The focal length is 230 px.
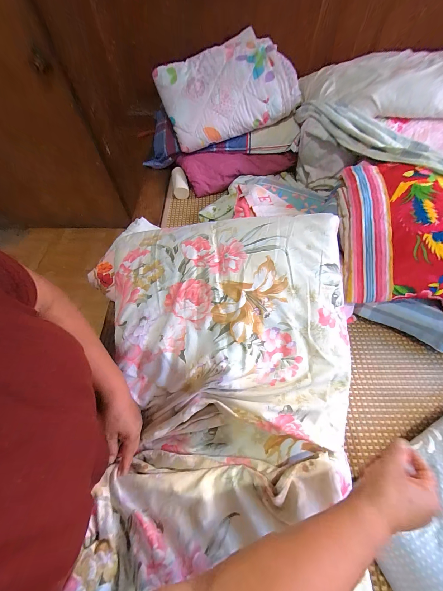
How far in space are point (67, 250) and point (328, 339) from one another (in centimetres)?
184.4

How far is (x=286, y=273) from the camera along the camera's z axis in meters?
0.439

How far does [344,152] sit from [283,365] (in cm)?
70.7

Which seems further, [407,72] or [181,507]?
[407,72]

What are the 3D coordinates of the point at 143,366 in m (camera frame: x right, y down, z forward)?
(-0.158, 0.144, 0.464)

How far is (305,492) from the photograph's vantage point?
34.6 centimetres

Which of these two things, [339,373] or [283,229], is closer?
[339,373]

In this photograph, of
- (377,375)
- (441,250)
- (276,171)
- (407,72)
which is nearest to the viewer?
(441,250)

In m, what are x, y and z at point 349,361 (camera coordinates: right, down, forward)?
(0.236, 0.121, 0.423)

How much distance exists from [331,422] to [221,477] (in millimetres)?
212

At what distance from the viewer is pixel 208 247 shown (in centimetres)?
49.0

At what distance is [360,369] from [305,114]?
2.741 ft

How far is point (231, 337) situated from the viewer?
41.7 cm

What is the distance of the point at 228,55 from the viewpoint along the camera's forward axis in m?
0.821

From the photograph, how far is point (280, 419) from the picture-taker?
1.294 ft

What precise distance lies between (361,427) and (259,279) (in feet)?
1.389

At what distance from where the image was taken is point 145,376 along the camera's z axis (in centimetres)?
46.1

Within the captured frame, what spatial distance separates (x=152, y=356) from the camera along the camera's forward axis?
0.458 meters

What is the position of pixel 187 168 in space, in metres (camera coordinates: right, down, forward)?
(-0.125, -0.473, 0.856)

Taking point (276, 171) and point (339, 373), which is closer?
point (339, 373)

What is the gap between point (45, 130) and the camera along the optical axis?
39.63 inches

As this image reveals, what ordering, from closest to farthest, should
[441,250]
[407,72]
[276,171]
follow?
[441,250] < [407,72] < [276,171]

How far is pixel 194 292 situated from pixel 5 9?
3.889 ft
